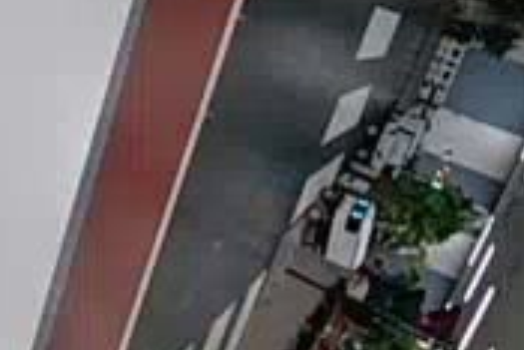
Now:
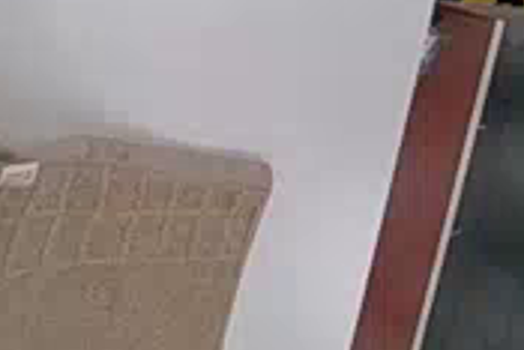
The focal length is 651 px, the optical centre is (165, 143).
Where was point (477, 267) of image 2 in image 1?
[225, 146]
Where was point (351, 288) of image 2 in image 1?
[77, 147]
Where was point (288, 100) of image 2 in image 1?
out of view
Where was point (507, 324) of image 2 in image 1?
[246, 197]
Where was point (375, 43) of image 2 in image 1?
out of view
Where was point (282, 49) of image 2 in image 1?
out of view
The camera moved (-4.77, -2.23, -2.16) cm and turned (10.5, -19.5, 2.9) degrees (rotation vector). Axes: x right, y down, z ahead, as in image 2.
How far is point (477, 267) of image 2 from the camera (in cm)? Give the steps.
Same point in image 1: (225, 146)
Lens distortion: small
Corrected for the turn = (225, 146) rotated by (-10.5, 19.5, -2.9) degrees = (473, 265)
Parallax in x = 473 - 477 = -4 px, too small to triangulate
Depth by eye ≈ 349.3 cm
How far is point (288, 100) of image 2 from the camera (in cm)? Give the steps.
Same point in image 1: out of view, so can't triangulate
Depth by eye ≈ 45.7 cm
